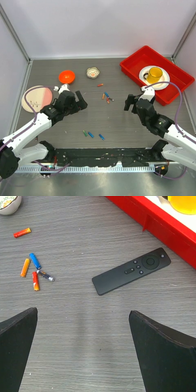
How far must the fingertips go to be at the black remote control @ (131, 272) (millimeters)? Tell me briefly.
Looks like 188 millimeters.
